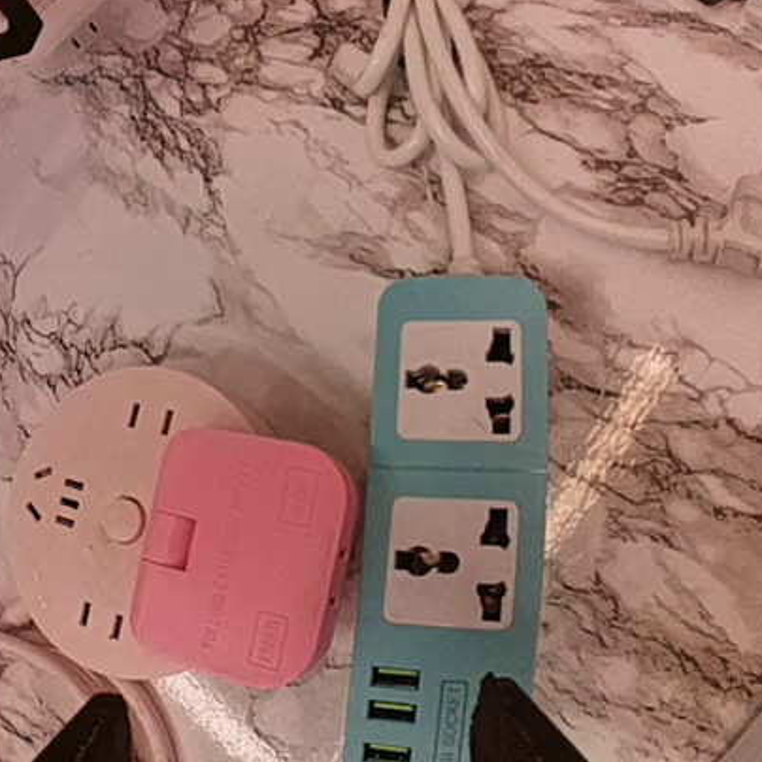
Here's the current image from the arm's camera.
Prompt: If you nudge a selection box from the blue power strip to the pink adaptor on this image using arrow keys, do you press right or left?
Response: left

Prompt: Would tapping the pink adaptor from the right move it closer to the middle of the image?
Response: no

